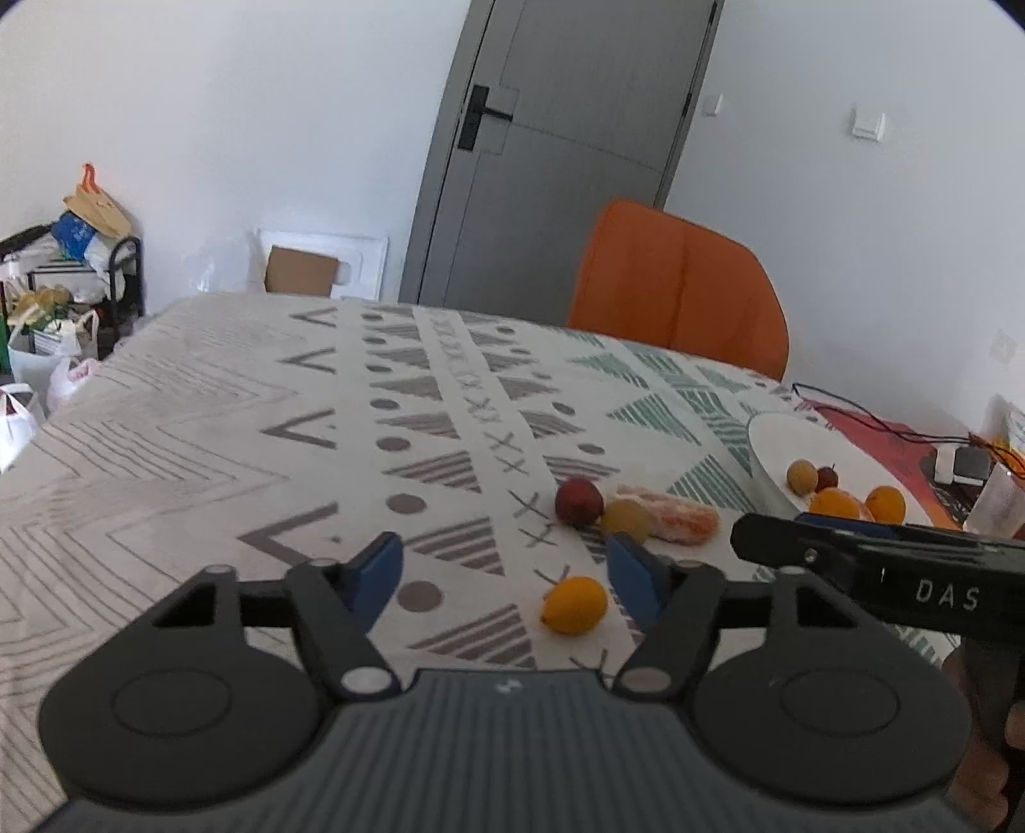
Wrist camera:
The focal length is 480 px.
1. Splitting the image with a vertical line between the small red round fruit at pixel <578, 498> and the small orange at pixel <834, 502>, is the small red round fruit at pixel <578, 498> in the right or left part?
left
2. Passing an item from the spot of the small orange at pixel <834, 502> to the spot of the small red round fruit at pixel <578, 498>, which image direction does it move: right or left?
left
